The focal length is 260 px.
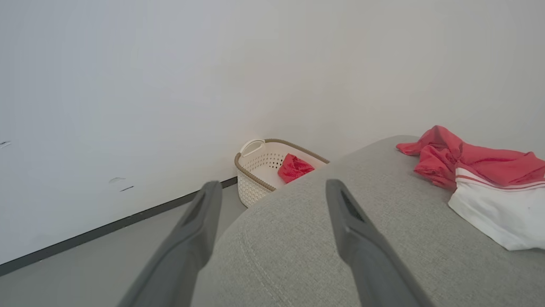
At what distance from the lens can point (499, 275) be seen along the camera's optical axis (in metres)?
0.24

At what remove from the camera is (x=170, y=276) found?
6.7 cm

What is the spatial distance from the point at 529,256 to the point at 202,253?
1.151 ft

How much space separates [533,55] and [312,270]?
0.65m

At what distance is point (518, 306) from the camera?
8.72 inches

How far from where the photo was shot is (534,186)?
0.29m

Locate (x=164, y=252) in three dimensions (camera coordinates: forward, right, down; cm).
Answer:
(7.3, -3.0, 2.7)

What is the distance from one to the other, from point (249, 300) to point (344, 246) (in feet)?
0.65

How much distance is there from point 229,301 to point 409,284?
22.6 cm

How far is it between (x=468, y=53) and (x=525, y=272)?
53.5 cm

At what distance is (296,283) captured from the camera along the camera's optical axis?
0.25 meters

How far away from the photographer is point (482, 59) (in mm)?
573

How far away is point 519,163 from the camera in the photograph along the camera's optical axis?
318 mm

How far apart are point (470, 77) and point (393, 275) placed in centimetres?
73.2

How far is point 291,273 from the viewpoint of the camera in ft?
0.84

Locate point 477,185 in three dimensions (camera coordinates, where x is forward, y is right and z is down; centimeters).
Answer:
(30.5, 24.6, 3.9)

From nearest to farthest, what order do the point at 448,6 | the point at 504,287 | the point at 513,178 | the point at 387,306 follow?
1. the point at 387,306
2. the point at 504,287
3. the point at 513,178
4. the point at 448,6

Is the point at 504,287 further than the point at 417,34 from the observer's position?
No

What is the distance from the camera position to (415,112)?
0.73 metres

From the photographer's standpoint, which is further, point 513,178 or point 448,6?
point 448,6

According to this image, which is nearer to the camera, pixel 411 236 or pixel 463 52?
pixel 411 236

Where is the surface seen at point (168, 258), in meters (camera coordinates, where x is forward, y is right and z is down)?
(0.072, -0.028, 0.028)

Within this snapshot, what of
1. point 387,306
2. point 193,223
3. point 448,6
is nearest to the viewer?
point 387,306
